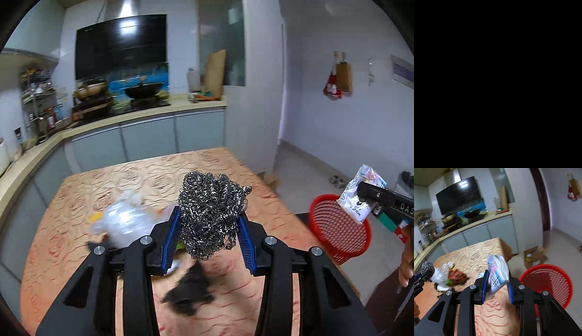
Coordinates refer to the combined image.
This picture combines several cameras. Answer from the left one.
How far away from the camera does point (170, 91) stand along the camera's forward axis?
1392 mm

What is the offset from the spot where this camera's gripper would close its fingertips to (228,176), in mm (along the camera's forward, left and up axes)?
(307, -60, 24)

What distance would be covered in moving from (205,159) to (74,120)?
1336mm

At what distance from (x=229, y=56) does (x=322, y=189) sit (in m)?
1.554

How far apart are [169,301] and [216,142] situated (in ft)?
3.784

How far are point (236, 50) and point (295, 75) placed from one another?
1.505 meters

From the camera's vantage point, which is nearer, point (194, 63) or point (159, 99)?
point (159, 99)

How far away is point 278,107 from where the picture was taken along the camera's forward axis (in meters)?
0.977

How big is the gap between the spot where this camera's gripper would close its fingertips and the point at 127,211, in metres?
0.106

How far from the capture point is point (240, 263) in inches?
8.72

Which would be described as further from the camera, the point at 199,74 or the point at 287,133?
the point at 287,133

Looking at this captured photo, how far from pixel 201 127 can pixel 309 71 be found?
1757 millimetres

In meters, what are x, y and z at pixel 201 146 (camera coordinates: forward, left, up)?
(1.192, 0.042, 0.191)

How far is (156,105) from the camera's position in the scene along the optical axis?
3.366 ft

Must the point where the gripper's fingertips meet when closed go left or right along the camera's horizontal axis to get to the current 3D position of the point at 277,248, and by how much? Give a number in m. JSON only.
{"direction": "right", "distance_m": 0.035}

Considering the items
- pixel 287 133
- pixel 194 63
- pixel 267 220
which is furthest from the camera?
pixel 287 133

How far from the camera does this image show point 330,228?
369 mm

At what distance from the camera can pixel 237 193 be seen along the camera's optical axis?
0.109m

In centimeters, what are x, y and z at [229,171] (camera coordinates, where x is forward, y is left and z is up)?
(46.0, -6.5, 0.2)

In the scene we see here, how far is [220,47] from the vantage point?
0.948 metres

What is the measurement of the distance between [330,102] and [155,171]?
2.085 m

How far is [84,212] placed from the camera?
307 millimetres

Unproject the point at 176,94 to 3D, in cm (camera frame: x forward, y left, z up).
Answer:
(142.1, 29.9, 75.5)

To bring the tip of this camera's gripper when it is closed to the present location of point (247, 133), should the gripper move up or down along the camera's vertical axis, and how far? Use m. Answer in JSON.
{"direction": "up", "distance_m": 0.279}

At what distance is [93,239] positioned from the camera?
0.244 metres

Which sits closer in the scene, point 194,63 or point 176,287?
point 176,287

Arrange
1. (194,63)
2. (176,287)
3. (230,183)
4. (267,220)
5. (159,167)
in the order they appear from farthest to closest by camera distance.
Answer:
(194,63)
(159,167)
(267,220)
(176,287)
(230,183)
